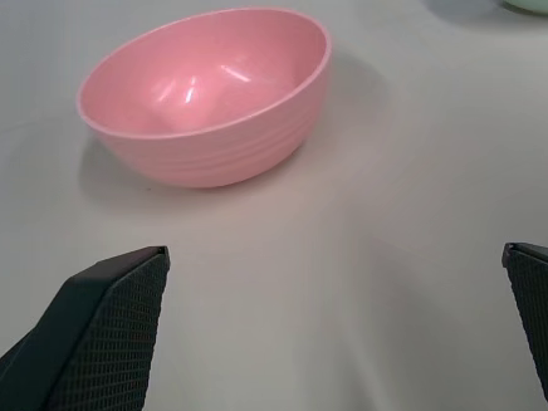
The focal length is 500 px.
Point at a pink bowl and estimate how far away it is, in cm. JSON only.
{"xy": [211, 97], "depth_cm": 31.7}
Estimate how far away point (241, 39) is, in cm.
31.4
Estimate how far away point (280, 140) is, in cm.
24.9
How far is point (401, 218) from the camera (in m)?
0.225
